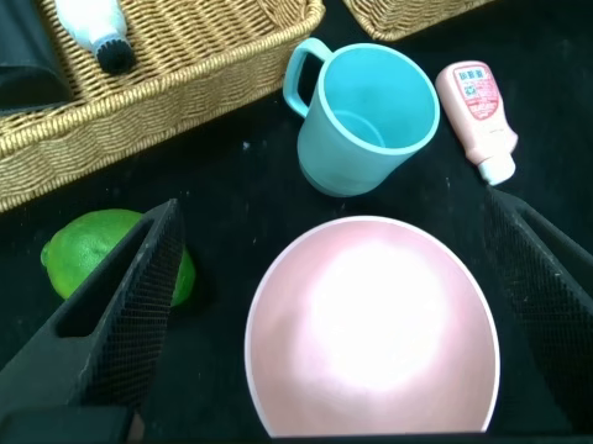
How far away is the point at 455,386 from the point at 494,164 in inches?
7.63

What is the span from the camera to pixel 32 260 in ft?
0.856

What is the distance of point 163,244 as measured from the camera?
10.0 cm

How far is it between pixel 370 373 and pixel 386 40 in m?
0.303

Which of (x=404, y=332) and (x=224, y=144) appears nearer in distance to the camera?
(x=404, y=332)

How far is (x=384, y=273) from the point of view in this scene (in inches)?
10.91

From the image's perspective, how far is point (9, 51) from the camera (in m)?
0.251

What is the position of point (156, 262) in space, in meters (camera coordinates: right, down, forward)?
(-0.033, 0.010, 0.095)

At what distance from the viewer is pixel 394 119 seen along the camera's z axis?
0.963ft

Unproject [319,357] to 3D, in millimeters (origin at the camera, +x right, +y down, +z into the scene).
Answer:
(16, 93, 275)

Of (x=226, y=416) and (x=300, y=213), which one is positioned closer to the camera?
(x=226, y=416)

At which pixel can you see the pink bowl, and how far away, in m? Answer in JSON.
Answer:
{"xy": [371, 327], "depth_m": 0.285}

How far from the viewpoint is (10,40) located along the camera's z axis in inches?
9.93

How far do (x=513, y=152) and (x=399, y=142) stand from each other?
0.160 metres

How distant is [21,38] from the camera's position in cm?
25.4

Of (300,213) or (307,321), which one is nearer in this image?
(307,321)

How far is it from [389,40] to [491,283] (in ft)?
0.803

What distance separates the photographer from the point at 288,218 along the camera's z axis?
0.309m
